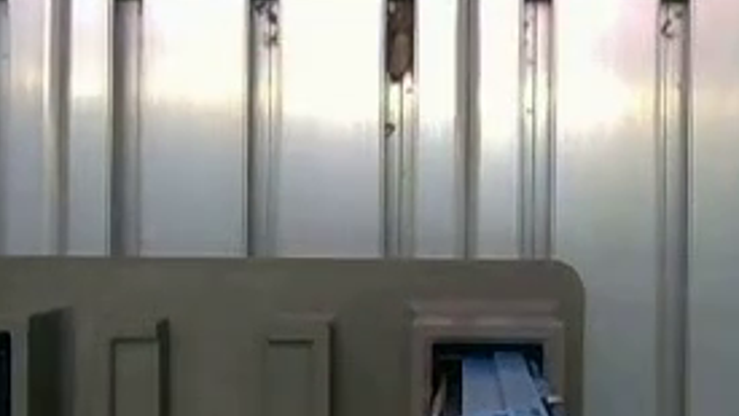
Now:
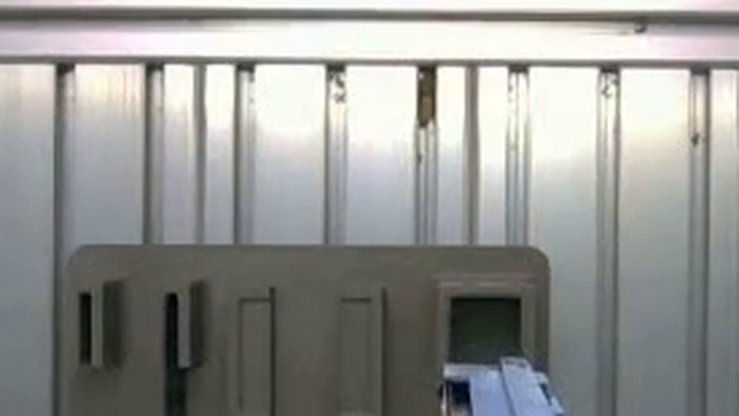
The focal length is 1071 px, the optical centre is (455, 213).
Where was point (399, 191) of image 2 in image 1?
[359, 186]
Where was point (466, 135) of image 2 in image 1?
[459, 97]
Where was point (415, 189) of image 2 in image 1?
[382, 178]
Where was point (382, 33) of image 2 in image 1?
out of view
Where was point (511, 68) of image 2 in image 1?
out of view
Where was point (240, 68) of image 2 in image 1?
out of view
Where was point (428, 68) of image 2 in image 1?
out of view
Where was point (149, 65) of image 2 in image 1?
out of view
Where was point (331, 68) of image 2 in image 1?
out of view
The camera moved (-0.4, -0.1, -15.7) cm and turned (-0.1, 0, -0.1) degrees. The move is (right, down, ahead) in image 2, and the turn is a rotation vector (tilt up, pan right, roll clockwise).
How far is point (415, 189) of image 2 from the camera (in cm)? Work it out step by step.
In image 1: (382, 178)
Lens distortion: small
With the camera's turn undone = (382, 178) rotated by (0.1, 0, 0.1) degrees = (382, 176)
Shift in x = 382 - 415 = -33 px
Pixels from centre = 382 - 455 = -73 px
Depth = (focal length * move right - pixels from centre * move ahead) / shift = (1071 * (-0.4) - (-73) * (-15.7)) / (-33) = (-428.4 - 1146.1) / (-33) = -1574.5 / (-33) = 47.7 cm
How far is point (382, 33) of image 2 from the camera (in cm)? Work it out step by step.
In image 1: out of view, so can't triangulate
Depth by eye: about 47.0 cm
